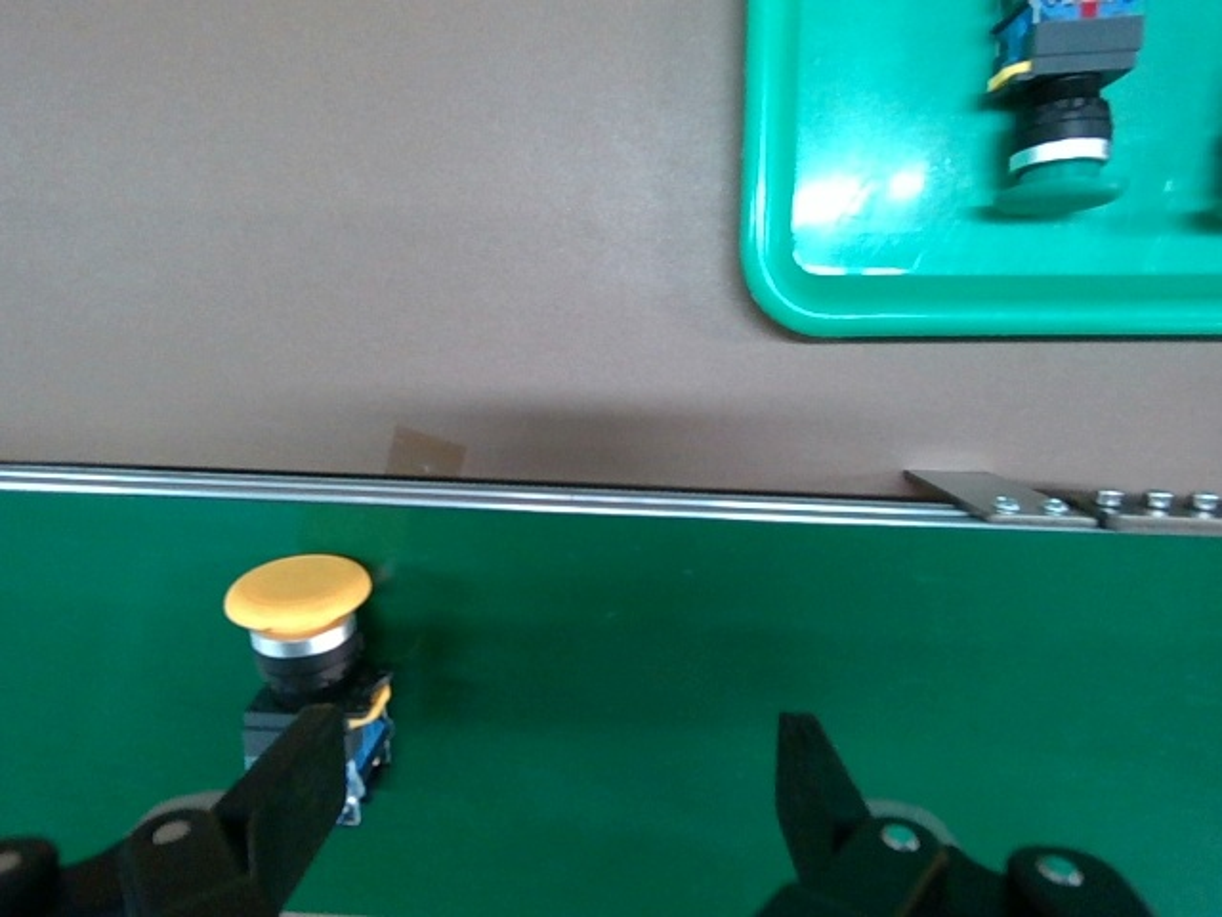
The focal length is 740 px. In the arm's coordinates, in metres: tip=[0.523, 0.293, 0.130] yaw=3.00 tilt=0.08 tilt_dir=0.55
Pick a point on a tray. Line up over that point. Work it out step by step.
Tray: at (841, 230)
Spot straight below the gripper: (591, 619)
Gap right in the image ≈ 0.089 m
Gap up in the image ≈ 0.125 m
Image right, in the arm's axes = (cos(yaw), sin(yaw)) = (cos(3.00), sin(3.00)) = (-0.990, 0.141)
Image up, in the arm's axes = (-sin(yaw), cos(yaw)) = (-0.141, -0.990)
Move = gap right × image right + gap up × image up = 0.089 × (-0.990, 0.141) + 0.125 × (-0.141, -0.990) = (-0.106, -0.111) m
New position = tip + move = (0.523, 0.293) + (-0.106, -0.111) = (0.417, 0.182) m
Distance to move = √((-0.106)² + (-0.111)²) = 0.153 m
Lined up already (within 0.02 m)? 0.153 ≥ 0.02, so no
